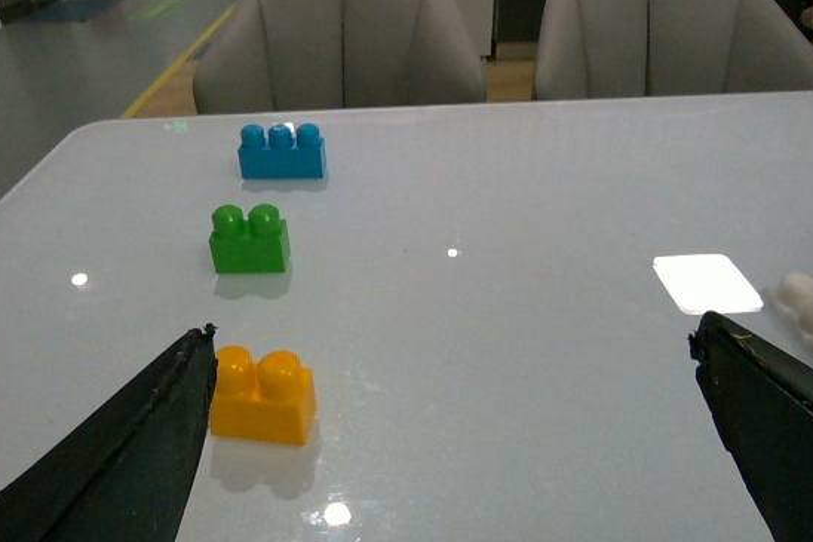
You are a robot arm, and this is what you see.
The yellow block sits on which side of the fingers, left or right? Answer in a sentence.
I'd say left.

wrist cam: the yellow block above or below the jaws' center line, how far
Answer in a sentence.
Move 22.1 cm down.

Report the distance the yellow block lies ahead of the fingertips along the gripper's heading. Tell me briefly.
17.7 cm along the approach axis.

